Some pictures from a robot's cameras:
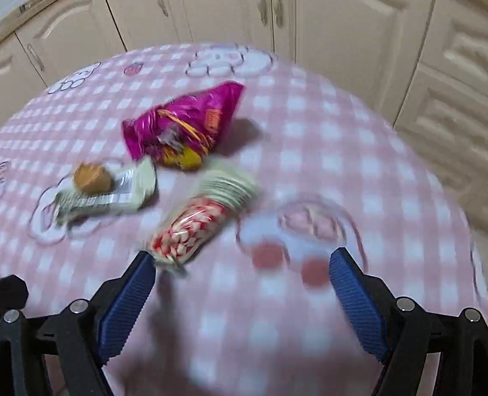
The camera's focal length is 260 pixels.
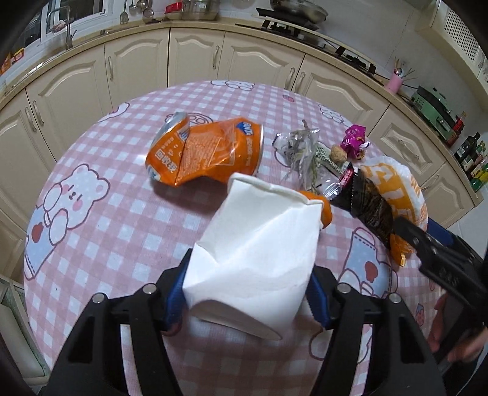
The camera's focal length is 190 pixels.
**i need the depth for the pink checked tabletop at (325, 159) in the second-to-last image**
around 14.6 cm

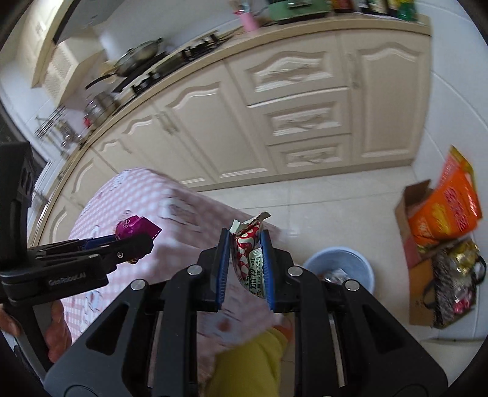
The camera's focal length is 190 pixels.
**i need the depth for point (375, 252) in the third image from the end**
around 11.7 cm

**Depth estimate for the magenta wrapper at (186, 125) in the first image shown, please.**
around 13.5 cm

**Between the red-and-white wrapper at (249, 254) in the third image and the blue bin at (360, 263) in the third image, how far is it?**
around 55.1 cm

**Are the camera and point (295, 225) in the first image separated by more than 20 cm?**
no

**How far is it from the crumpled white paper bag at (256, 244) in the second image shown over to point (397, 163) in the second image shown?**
around 14.8 cm

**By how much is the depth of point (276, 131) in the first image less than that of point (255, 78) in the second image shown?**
58.2 cm

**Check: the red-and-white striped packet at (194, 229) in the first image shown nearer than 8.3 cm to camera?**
no

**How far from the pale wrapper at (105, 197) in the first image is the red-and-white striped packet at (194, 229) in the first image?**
around 6.4 cm

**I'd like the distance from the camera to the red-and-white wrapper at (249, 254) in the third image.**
around 11.1 cm

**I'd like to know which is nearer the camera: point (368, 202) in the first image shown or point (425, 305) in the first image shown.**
point (425, 305) in the first image shown

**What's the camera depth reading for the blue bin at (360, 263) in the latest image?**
around 48.0 cm

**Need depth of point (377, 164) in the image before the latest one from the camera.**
around 14.4 cm

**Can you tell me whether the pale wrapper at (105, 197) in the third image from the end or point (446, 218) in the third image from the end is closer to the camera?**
point (446, 218) in the third image from the end

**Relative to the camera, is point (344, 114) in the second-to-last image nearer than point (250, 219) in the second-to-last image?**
no

